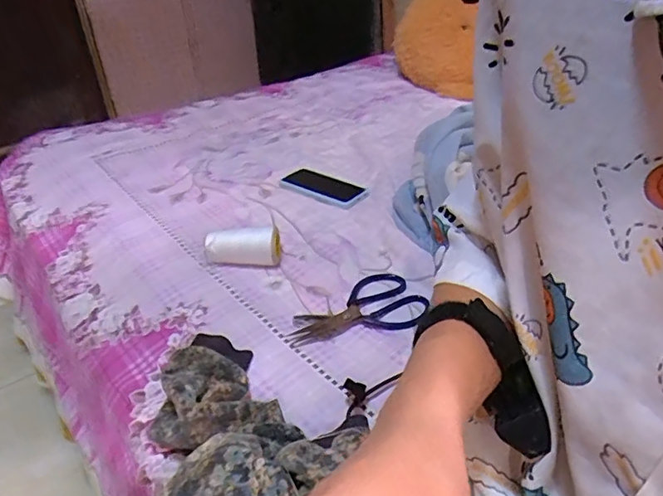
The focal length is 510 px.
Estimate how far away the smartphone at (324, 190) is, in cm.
101.7
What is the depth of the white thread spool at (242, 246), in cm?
80.6
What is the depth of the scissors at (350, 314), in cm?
69.4
